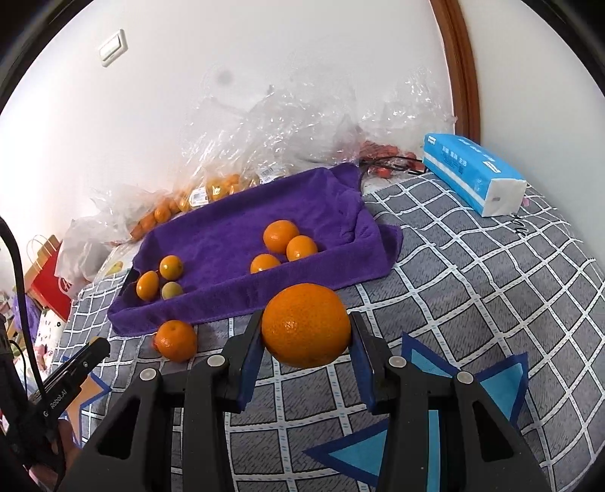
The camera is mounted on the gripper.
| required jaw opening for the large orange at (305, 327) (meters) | 0.04 |
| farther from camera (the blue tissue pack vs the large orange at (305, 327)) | blue tissue pack |
